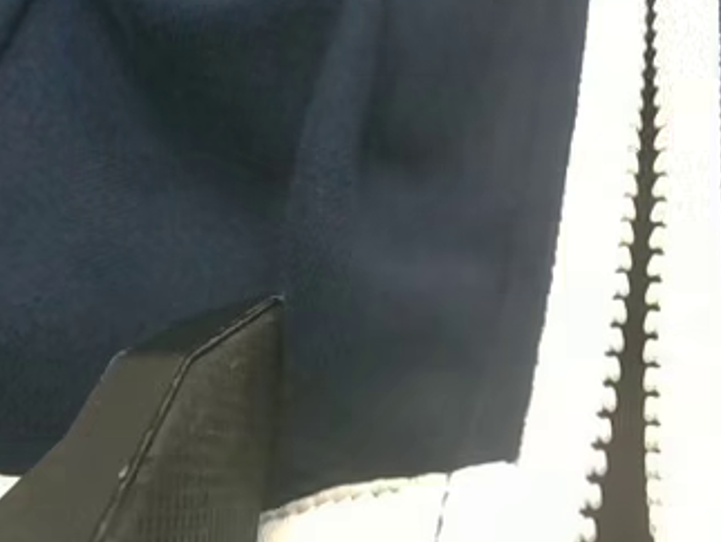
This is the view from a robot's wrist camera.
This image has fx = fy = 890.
Point (462, 366) has a depth from the camera of four inches.
The direct distance between point (462, 366) and point (101, 43) works out to two inches.
Of point (325, 444) and point (92, 426), the more distant from the viewpoint is point (325, 444).
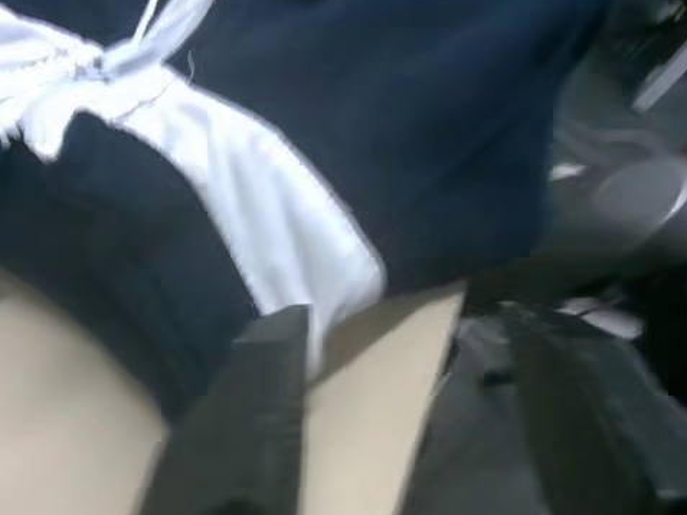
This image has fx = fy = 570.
Point (166, 220) has a depth from the camera of six inches.
The direct distance between point (111, 310) and point (412, 381) works out to three inches.
Of point (586, 400) and point (412, 381), the more distant from the viewpoint is point (412, 381).
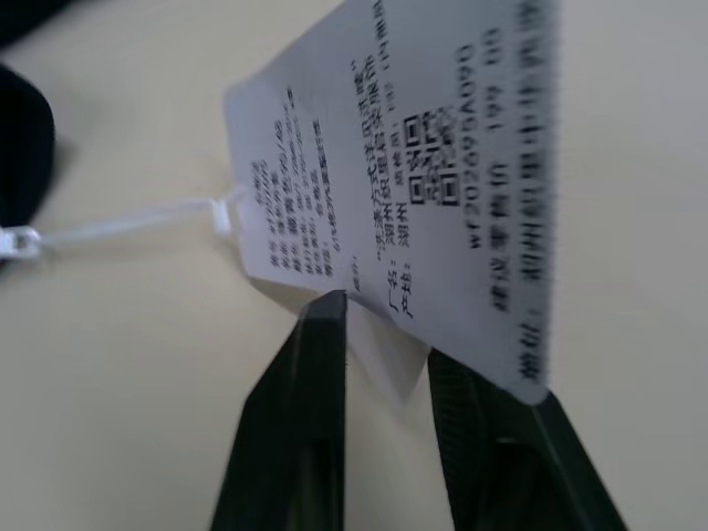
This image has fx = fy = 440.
Point (40, 218) has a depth from the camera of eight inches.
The direct distance between point (346, 21) and point (50, 199) works out to seven inches.
Of point (342, 472) and point (50, 199), the more distant from the viewpoint is point (50, 199).
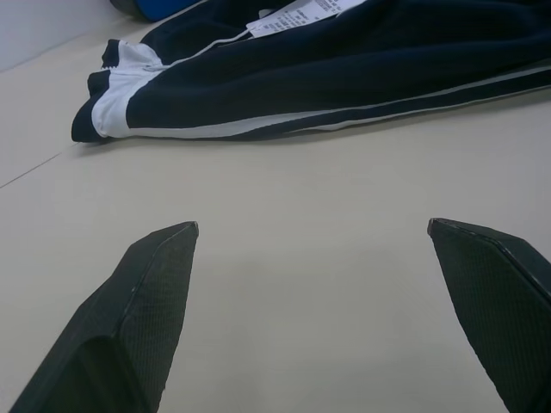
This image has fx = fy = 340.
Point (164, 370) has a depth from the camera of three inches.
The direct distance between point (521, 40) and point (164, 370) works out to nine inches.
Of point (521, 40) and point (464, 253), the more distant from the viewpoint is point (521, 40).
